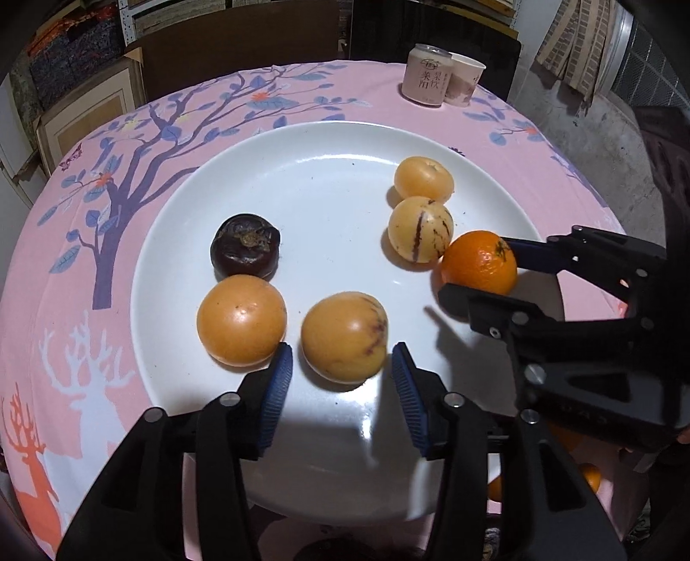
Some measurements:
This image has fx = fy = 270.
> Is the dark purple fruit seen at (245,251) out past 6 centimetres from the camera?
yes
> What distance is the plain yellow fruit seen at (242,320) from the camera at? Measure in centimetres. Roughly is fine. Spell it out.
ten centimetres
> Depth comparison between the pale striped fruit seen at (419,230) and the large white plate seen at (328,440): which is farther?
the pale striped fruit
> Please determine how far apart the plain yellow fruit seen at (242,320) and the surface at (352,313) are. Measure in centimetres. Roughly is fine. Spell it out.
five centimetres
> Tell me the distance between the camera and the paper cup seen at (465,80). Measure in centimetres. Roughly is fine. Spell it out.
twenty-eight centimetres
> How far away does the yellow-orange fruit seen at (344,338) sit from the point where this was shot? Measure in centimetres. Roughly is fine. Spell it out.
ten centimetres
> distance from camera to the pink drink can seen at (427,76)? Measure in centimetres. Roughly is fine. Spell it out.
twenty-six centimetres
